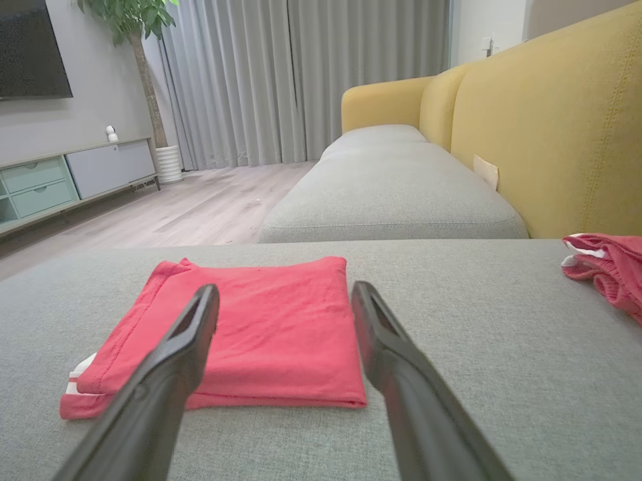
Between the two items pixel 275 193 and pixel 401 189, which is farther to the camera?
pixel 275 193

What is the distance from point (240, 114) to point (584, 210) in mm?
3857

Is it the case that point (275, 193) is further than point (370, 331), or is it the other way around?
point (275, 193)

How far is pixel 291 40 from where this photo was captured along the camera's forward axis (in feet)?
11.67

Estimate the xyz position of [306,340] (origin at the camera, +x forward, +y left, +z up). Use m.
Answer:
(0.237, 0.011, -0.074)

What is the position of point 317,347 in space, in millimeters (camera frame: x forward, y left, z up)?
(233, 2, -77)

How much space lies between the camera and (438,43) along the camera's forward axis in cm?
343.9

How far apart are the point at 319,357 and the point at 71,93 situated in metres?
3.20

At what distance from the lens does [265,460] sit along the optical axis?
7.34 inches

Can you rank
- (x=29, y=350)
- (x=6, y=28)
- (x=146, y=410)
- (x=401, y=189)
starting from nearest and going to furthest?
(x=146, y=410) < (x=29, y=350) < (x=401, y=189) < (x=6, y=28)

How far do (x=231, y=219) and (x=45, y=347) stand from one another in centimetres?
173.4

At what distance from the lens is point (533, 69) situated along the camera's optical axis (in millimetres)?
764

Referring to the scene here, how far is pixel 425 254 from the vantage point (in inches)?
16.92

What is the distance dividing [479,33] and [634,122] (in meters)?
2.27

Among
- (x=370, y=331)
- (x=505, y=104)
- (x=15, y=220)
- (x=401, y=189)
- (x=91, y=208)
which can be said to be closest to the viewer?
(x=370, y=331)

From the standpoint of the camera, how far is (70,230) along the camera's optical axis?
2.07m

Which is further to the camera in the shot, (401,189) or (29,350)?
(401,189)

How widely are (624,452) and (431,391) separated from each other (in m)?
0.21

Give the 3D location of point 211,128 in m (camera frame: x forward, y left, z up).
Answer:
(3.984, 1.338, 1.368)

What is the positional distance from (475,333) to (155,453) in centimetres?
27.1

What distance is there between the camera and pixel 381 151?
4.414ft

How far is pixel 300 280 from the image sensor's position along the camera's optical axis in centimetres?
28.7

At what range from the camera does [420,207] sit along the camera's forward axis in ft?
2.33
